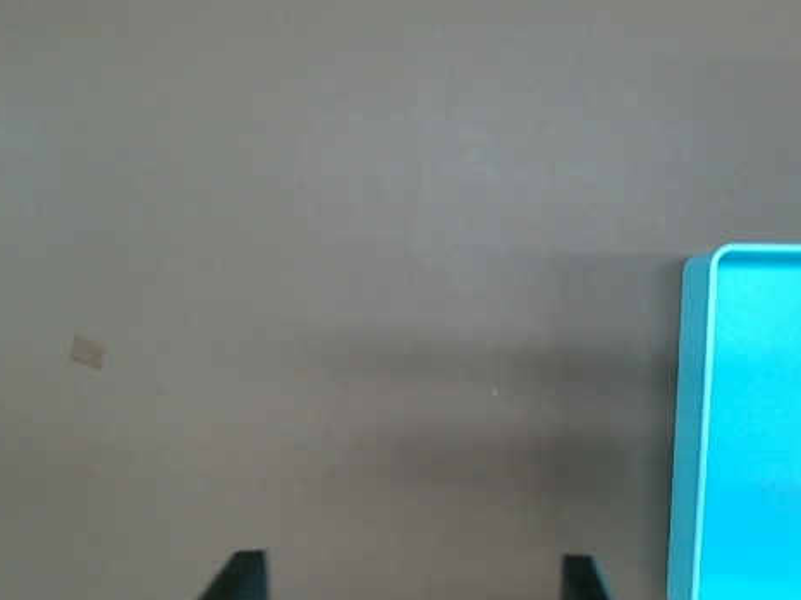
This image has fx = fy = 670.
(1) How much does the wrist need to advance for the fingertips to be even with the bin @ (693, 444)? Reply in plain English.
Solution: Looks like 12.5 inches.
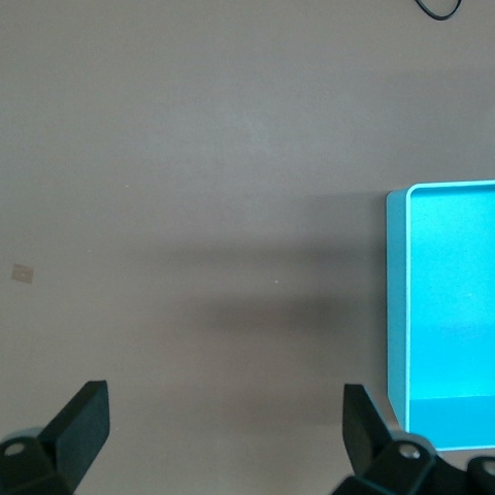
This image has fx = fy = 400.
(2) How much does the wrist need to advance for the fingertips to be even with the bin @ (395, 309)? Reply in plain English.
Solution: Looks like 13.4 inches.
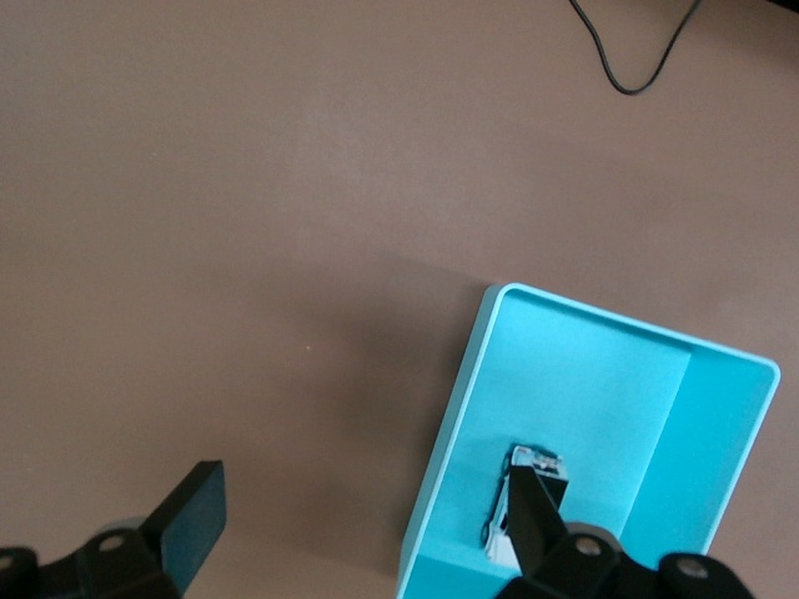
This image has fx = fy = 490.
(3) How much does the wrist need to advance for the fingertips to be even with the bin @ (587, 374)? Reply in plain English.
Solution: Looks like 12.6 inches.
